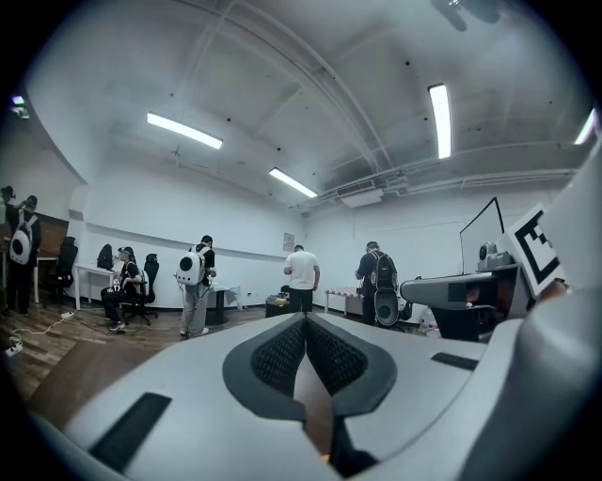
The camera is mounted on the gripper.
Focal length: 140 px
With the spot at column 325, row 133 as zero, what's the depth of the spot at column 348, row 303?
Answer: ~1.00 metres
I'm trying to figure out if the spot at column 323, row 283 or the spot at column 235, row 321 is closer to the camera. Which?
Answer: the spot at column 235, row 321
What's farther from the viewpoint: the spot at column 353, row 284 or the spot at column 303, row 189?
Answer: the spot at column 353, row 284
So how far away from us is the spot at column 212, row 206 in this picture?
Answer: ~2.38 metres
Taking depth into account, what's the distance between the spot at column 212, row 206 and the spot at column 325, row 133?
Answer: ~2.32 metres
Tell me the distance between the spot at column 348, row 303 and the spot at column 303, row 189.
Answer: ~2.50 metres
Say how far the spot at column 323, row 283 is from the spot at column 235, row 321.
Answer: ~2.12 metres
